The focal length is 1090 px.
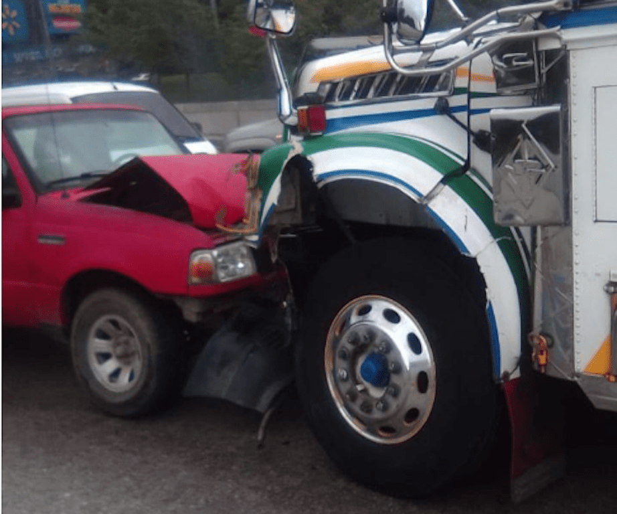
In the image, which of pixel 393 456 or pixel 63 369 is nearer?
pixel 393 456

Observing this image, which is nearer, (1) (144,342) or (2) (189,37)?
(1) (144,342)

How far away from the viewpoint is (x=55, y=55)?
794cm

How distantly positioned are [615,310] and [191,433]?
2641mm

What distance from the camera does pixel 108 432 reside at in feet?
18.8

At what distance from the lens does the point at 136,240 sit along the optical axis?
566 centimetres

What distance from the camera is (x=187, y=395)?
5648mm

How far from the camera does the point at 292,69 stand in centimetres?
561

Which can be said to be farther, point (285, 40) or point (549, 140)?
point (285, 40)

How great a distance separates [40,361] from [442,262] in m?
3.70

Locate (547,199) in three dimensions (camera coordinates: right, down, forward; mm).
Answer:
(844, -205, 3842)

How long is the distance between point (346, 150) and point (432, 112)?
0.39 metres

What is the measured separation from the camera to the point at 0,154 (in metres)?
6.68

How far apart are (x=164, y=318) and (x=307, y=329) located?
1.19 meters

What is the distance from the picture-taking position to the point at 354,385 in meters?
4.60

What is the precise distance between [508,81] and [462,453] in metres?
1.46

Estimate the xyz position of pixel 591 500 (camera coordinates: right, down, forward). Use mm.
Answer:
(1200, 1030, 4598)

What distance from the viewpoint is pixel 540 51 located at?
3.89m

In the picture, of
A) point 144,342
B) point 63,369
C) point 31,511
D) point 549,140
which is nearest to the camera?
point 549,140

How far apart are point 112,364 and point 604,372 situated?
2963 millimetres

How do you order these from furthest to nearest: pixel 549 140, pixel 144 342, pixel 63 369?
pixel 63 369, pixel 144 342, pixel 549 140

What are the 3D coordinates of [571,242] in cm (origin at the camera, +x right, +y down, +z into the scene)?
(94, -5, 387)

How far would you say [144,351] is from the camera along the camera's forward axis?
567 centimetres
